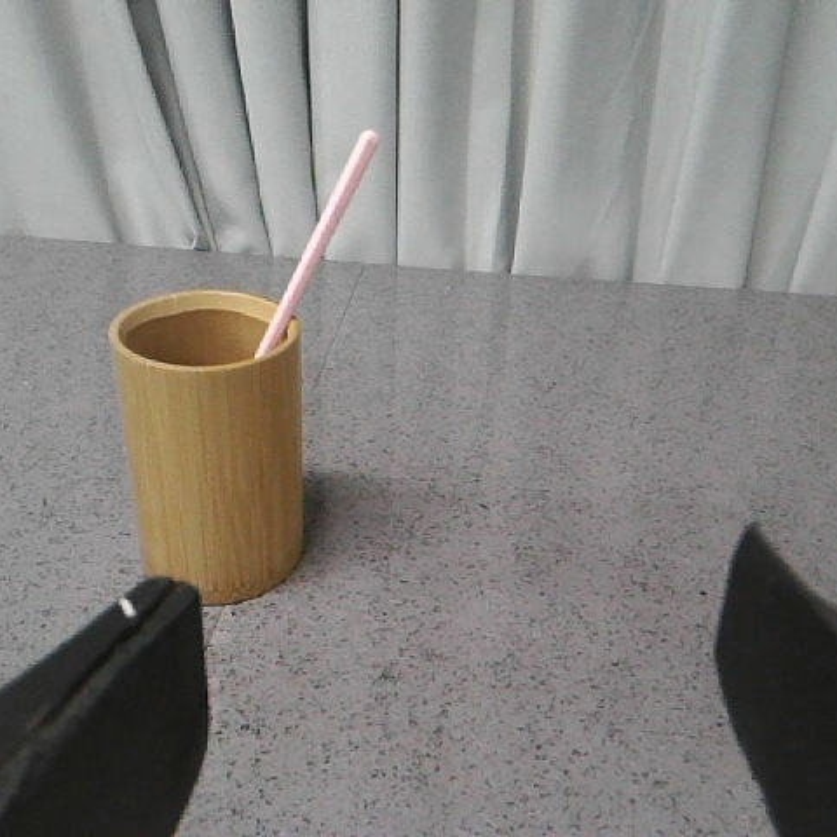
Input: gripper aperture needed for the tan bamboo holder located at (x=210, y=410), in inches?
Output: 3.0 in
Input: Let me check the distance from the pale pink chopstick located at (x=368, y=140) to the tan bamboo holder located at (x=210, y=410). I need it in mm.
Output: 138 mm
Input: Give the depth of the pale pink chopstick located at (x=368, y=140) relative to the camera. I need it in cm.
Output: 38.4 cm
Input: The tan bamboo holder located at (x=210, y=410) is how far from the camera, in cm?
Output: 36.4 cm
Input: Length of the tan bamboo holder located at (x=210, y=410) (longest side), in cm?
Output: 15.0 cm
